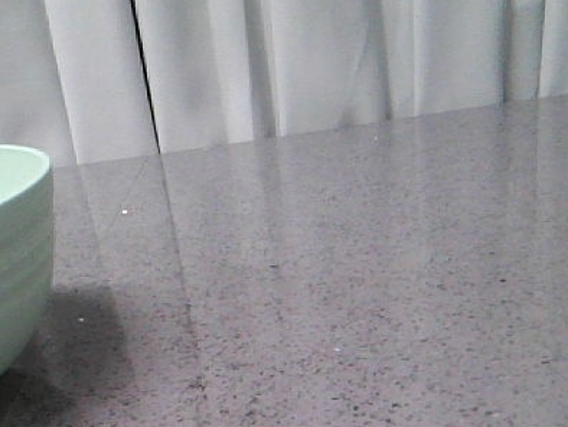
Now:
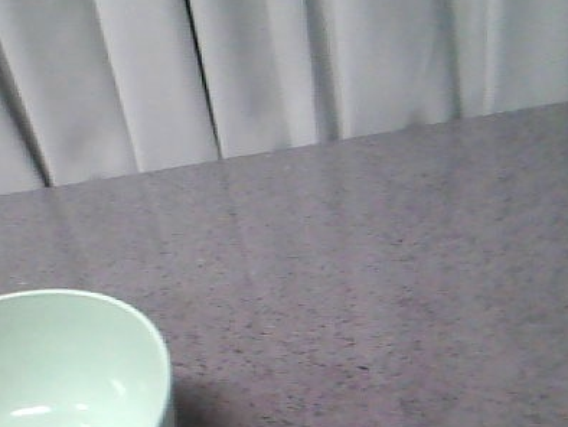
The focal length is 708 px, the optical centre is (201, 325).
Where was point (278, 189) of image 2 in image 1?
[213, 169]
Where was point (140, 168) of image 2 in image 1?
[78, 158]
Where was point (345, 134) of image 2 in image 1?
[280, 133]
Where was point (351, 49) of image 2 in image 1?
[285, 45]
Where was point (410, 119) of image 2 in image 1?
[342, 118]
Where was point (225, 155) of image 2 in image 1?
[163, 149]
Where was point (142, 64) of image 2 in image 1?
[84, 52]
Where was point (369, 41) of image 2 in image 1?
[303, 37]
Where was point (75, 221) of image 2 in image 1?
hidden
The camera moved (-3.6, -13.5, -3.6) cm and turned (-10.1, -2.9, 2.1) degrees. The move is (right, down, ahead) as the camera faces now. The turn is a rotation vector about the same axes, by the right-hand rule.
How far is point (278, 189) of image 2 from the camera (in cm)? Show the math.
Same point in image 1: (213, 169)
Lens distortion: small
Corrected for the turn = (213, 169) rotated by (10.1, 2.9, -2.1) degrees = (242, 30)
Parallax in y = 30 - 189 = -159 px
Pixels from centre = 30 - 325 = -295 px
Depth = (focal length * move down - pixels from centre * move ahead) / parallax = (708 * (-13.5) - (-295) * (-3.6)) / (-159) = (-9558 - 1062) / (-159) = -10620 / (-159) = 66.8 cm
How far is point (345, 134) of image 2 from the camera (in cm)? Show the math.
Same point in image 1: (280, 133)
Lens distortion: small
Corrected for the turn = (280, 133) rotated by (10.1, 2.9, -2.1) degrees = (313, -15)
Parallax in y = -15 - 134 = -149 px
Pixels from centre = -15 - 325 = -340 px
Depth = (focal length * move down - pixels from centre * move ahead) / parallax = (708 * (-13.5) - (-340) * (-3.6)) / (-149) = (-9558 - 1224) / (-149) = -10782 / (-149) = 72.4 cm
